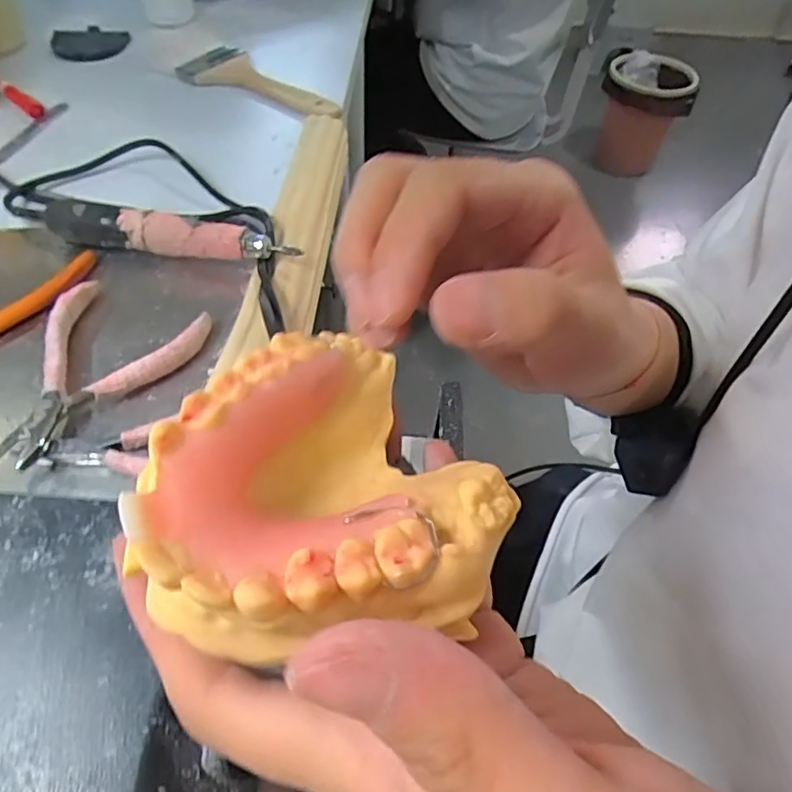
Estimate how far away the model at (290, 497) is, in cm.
11.6
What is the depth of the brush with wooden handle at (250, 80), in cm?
51.8
